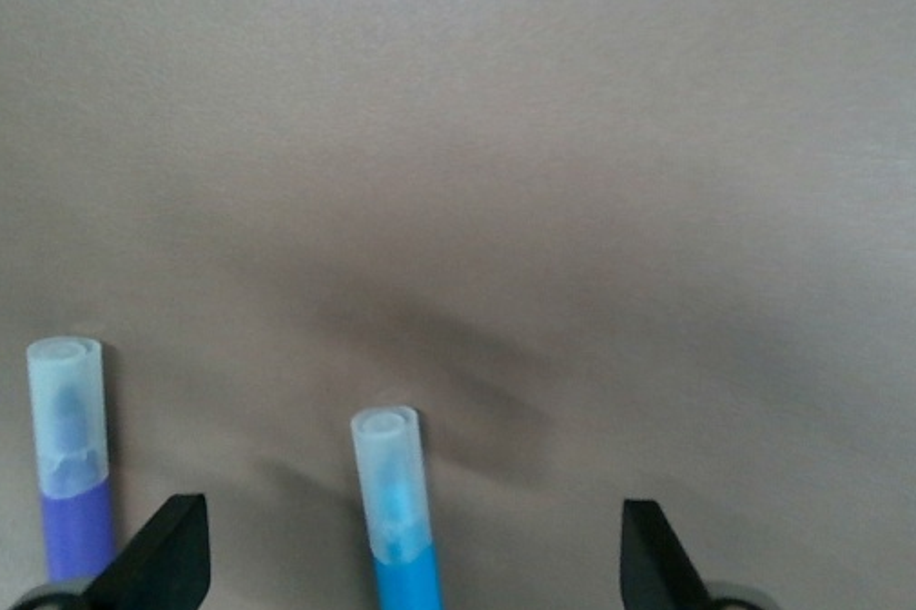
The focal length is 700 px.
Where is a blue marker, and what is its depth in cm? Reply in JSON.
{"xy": [385, 434], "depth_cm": 16.5}
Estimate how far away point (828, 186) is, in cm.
15.2
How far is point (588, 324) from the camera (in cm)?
16.2
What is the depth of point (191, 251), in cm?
16.1
